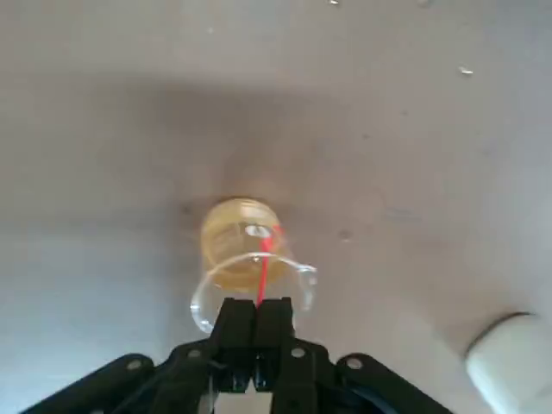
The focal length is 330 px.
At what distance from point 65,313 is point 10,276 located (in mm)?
56

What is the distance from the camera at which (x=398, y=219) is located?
0.326 metres

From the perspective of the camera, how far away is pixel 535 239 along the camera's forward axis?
37.3 cm

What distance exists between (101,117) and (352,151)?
19.7cm

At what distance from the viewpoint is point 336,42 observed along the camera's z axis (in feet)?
0.801

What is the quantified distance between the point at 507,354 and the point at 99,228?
0.469m

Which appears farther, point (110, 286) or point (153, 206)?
point (110, 286)

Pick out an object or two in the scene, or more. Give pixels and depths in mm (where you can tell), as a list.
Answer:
- white lidded cup (511,359): 393 mm
- thin red rod (265,261)
- orange solution (234,237): 228 mm

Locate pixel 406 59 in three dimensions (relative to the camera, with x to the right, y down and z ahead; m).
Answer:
(0.100, -0.118, 0.258)

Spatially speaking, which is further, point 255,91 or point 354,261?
point 354,261

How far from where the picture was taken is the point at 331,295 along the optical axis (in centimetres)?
35.5

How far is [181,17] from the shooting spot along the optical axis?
0.721 feet

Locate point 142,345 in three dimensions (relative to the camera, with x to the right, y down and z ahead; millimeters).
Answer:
(-140, 139, 340)

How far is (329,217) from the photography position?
31.1 centimetres

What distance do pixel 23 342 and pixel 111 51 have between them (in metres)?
0.281

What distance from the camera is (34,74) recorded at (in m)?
0.220

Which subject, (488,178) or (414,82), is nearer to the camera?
(414,82)

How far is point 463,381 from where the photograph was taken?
0.479 meters
